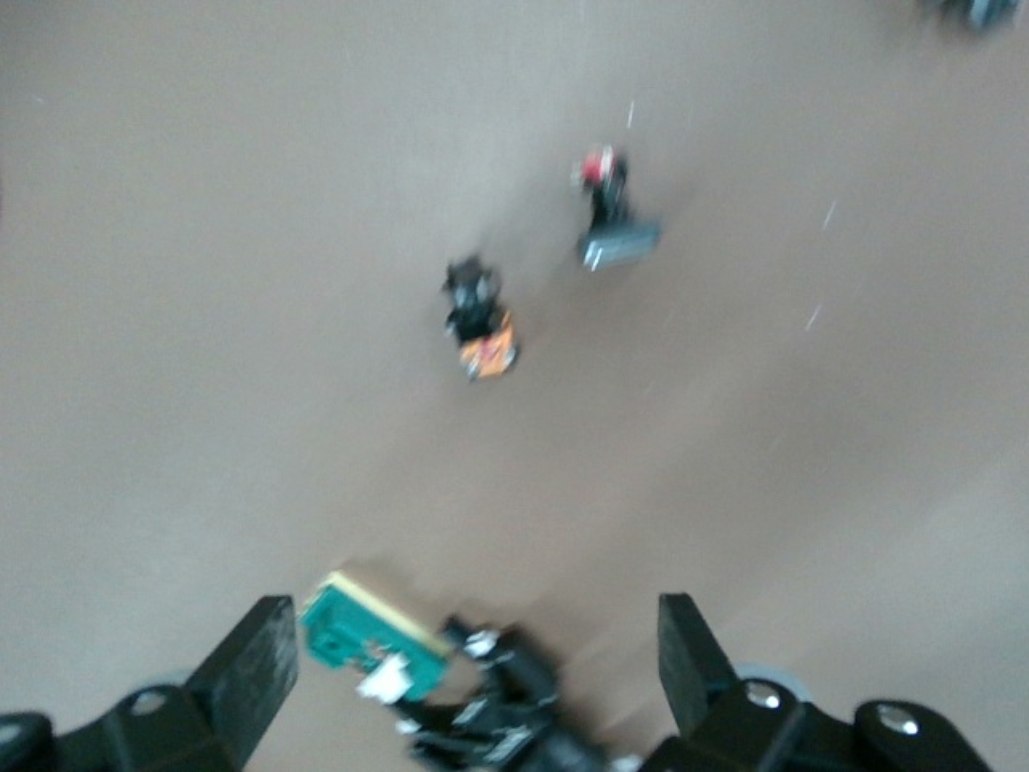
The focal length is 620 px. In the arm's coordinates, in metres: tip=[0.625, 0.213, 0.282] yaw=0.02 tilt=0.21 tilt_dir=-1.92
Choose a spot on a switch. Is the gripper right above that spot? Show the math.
Switch: pixel (357, 631)
Spot straight below the gripper: (529, 348)
Error right in the picture ≈ -0.131 m
Error up in the picture ≈ -0.214 m
Picture right, in the arm's axes = (cos(yaw), sin(yaw)) = (cos(0.02), sin(0.02)) = (1.000, 0.020)
Picture up, in the arm's axes = (-sin(yaw), cos(yaw)) = (-0.020, 1.000)
Move = error right · picture right + error up · picture up = -0.131 · (1.000, 0.020) + (-0.214) · (-0.020, 1.000) = (-0.127, -0.217) m
New position = tip + move = (0.625, 0.213) + (-0.127, -0.217) = (0.498, -0.004) m
Distance to move = √((-0.127)² + (-0.217)²) = 0.251 m
Lined up (within 0.02 m)? 0.251 ≥ 0.02, so no
